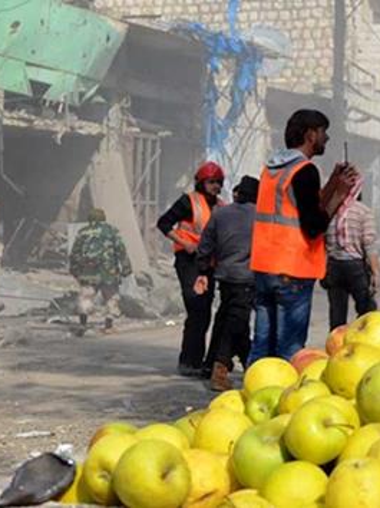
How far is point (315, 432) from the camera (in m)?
3.09
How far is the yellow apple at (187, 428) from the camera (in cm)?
362.7
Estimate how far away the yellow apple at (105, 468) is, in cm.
314.3
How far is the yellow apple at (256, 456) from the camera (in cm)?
315.2
